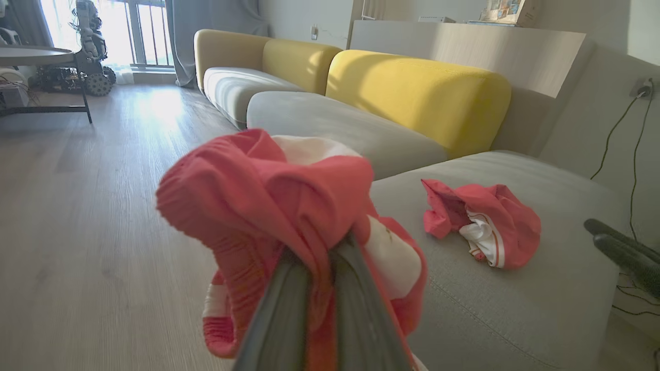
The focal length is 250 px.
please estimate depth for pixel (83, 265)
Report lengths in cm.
The camera is 72.0 cm from pixel (83, 265).
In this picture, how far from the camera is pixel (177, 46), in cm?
The depth is 278.9 cm.
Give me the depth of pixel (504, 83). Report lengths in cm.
About 108.3 cm from the camera.
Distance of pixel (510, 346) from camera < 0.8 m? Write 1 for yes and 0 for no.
1
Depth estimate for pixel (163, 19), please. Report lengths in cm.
About 287.5 cm.
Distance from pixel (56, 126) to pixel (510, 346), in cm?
The distance is about 241.6 cm.
